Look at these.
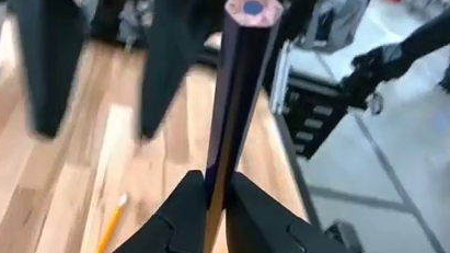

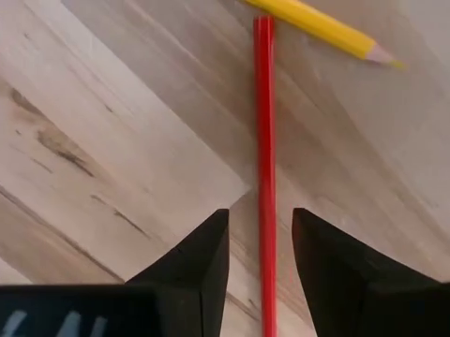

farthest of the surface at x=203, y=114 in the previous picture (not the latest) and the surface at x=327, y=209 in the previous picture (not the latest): surface at x=327, y=209 in the previous picture (not the latest)
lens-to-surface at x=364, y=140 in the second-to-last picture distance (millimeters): 2688
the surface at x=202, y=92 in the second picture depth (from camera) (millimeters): 125
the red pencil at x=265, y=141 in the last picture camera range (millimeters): 126
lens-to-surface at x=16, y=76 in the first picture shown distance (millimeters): 531
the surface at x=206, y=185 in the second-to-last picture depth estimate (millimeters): 93
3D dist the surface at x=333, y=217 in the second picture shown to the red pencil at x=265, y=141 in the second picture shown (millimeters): 47
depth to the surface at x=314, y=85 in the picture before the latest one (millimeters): 877
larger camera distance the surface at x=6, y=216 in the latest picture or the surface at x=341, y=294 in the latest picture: surface at x=6, y=216 in the latest picture
